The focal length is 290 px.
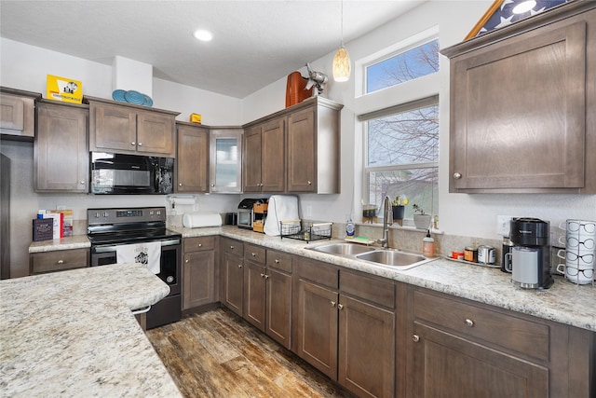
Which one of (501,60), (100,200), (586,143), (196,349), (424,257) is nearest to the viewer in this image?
(586,143)

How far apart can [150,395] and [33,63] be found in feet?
12.3

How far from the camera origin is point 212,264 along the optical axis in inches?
133

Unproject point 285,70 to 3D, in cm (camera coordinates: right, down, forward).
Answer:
(-15, -155, 345)

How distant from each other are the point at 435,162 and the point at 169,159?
282cm

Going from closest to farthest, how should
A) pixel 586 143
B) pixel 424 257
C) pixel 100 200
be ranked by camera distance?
pixel 586 143 < pixel 424 257 < pixel 100 200

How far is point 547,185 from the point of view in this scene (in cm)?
142

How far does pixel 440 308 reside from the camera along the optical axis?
1454 mm

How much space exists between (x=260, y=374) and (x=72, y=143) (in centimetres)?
277

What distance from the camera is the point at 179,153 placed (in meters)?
3.53

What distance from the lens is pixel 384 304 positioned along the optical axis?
5.58ft

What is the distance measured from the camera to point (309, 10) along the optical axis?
2311 millimetres

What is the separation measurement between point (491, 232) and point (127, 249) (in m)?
3.05

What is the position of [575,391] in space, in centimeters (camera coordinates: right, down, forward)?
(105, 73, 108)

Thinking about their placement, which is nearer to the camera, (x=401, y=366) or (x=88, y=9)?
(x=401, y=366)

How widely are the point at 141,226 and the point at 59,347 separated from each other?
2914 mm

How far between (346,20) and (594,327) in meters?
2.52

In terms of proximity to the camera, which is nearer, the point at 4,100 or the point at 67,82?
the point at 4,100

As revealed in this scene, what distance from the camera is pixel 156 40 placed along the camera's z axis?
2.78m

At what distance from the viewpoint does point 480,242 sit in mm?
1889

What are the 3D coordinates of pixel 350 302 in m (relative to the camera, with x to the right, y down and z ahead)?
(0.35, 0.68, 1.90)

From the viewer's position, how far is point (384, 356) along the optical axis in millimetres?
1699
